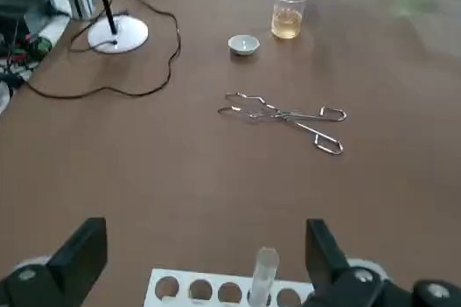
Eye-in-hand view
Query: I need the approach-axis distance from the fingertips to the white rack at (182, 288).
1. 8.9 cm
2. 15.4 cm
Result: 2
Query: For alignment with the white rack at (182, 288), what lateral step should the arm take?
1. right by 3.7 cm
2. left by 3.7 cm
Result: 2
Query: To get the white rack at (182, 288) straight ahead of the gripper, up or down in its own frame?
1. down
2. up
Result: 1
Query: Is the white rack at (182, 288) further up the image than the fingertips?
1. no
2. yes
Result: 1
